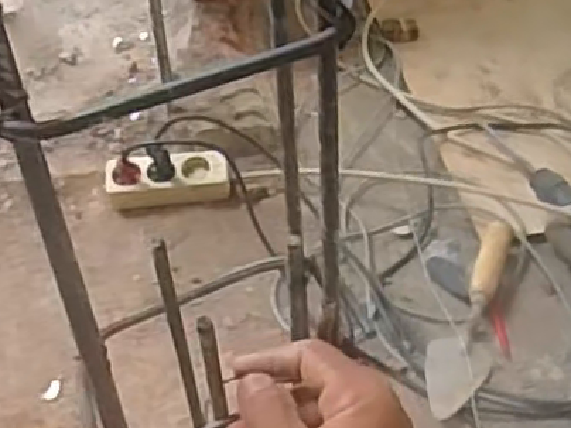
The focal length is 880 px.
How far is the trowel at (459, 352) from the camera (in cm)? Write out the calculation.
Opposite edges: (481, 230), (448, 419)
True size ≈ 22.2 cm
Apparent size = √((481 − 448)² + (419 − 230)²) = 192 px
Depth = focal length × true size ÷ apparent size = 880 × 22.2 ÷ 192 = 101.8 cm
